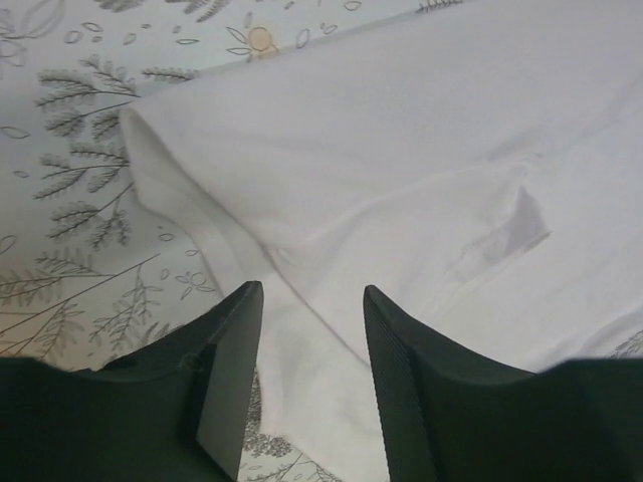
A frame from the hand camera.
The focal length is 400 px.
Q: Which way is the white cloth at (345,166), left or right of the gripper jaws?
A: right
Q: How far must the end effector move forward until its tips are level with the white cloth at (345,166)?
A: approximately 9.4 cm
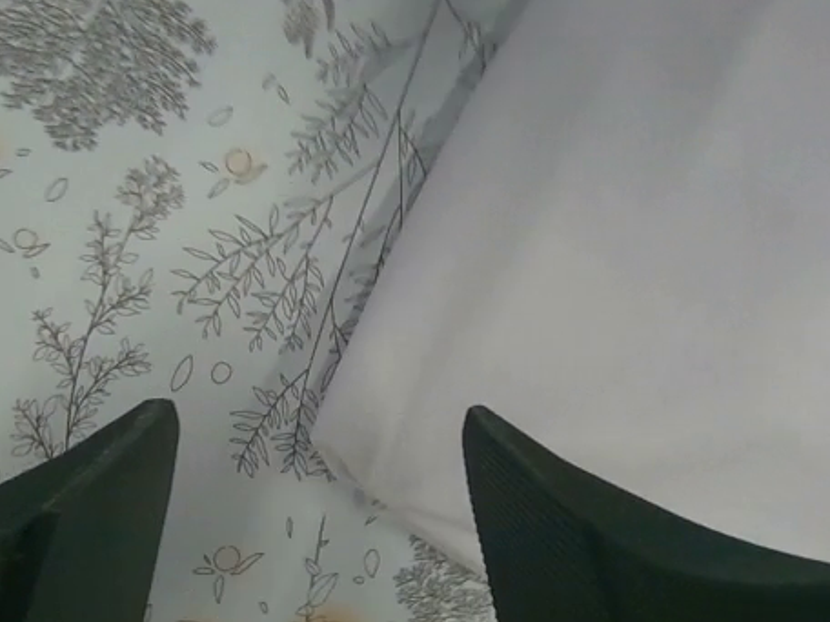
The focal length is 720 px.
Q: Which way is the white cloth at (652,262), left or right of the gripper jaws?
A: right
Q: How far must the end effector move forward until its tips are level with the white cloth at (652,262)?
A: approximately 8.6 cm
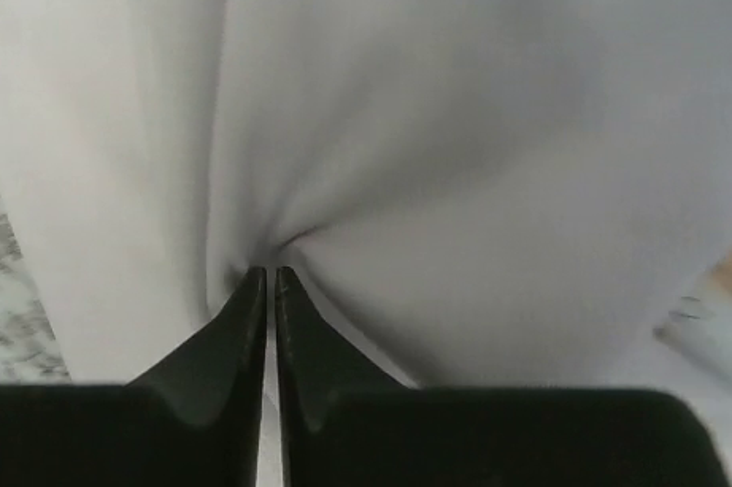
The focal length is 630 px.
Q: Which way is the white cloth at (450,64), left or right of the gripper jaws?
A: right
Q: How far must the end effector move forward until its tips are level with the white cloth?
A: approximately 1.2 cm
